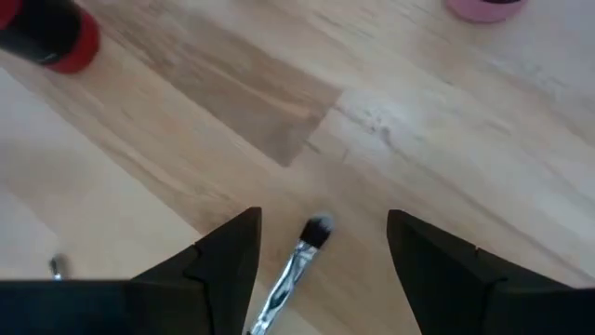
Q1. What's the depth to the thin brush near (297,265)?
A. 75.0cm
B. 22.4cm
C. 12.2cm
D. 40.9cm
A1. C. 12.2cm

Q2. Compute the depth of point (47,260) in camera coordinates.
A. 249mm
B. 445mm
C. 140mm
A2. C. 140mm

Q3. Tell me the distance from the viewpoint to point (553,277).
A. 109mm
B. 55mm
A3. A. 109mm

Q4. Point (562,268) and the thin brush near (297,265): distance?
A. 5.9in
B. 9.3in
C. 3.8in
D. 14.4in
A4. C. 3.8in

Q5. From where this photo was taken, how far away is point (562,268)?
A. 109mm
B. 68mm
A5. A. 109mm

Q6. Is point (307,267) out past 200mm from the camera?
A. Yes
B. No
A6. B. No

